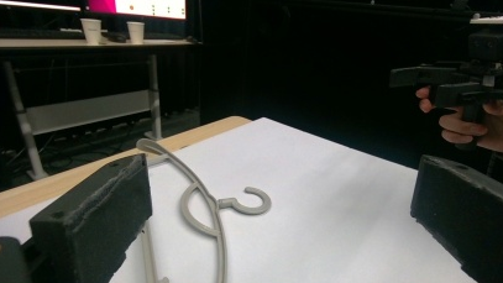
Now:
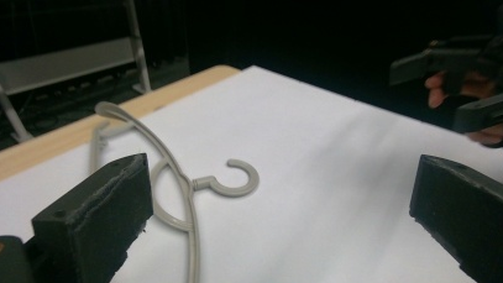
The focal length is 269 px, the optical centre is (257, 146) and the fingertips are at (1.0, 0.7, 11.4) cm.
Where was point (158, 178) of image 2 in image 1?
[190, 197]
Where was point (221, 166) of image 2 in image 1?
[240, 191]
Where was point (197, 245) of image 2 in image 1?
[224, 247]
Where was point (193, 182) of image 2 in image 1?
[218, 201]
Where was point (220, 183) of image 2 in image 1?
[240, 203]
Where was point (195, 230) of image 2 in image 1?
[222, 236]
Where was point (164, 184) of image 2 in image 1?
[195, 202]
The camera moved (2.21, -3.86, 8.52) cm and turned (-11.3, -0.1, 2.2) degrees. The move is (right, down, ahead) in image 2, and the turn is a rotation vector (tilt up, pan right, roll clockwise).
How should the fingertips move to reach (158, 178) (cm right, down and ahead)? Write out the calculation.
Same point in image 1: (190, 197)
Lens distortion: small
Without the rotation = (190, 197) rotated by (11.3, 0.1, -2.2) degrees = (193, 146)
Shift in x = 193 - 158 = 35 px
Pixels from centre = 193 - 257 = -64 px
Depth = (focal length × move right - pixels from centre × move ahead) / shift = (269 × 2.21 - (-64) × 8.52) / 35 = (594.49 - (-545.28)) / 35 = 1139.77 / 35 = 32.6 cm
Right of the camera = (x - centre x) × depth / focal length = (158 - 257) × 32.6 / 269 = -12.0 cm
Down from the camera = (y - centre y) × depth / focal length = (178 - 146) × 32.6 / 269 = 3.9 cm
Offset = (right, down, depth) - fingertips = (-12.0, 3.9, 32.6) - (1.0, 0.7, 11.4) = (-13.0, 3.2, 21.2) cm
Between the fingers? no
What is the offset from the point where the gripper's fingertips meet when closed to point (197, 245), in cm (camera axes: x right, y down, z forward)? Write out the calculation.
Same point in image 1: (224, 247)
Lens distortion: small
Without the rotation = (224, 247) rotated by (11.3, 0.1, -2.2) degrees = (229, 191)
Shift in y = 191 - 245 = -54 px
Pixels from centre = 191 - 146 = 45 px
Depth = (focal length × move down - pixels from centre × move ahead) / shift = (269 × (-3.86) - 45 × 8.52) / (-54) = (-1038.34 - 383.4) / (-54) = -1421.74 / (-54) = 26.3 cm
Right of the camera = (x - centre x) × depth / focal length = (197 - 257) × 26.3 / 269 = -5.9 cm
Down from the camera = (y - centre y) × depth / focal length = (245 - 146) × 26.3 / 269 = 9.7 cm
Offset = (right, down, depth) - fingertips = (-5.9, 9.7, 26.3) - (1.0, 0.7, 11.4) = (-6.9, 9.0, 14.9) cm
Between the fingers? no
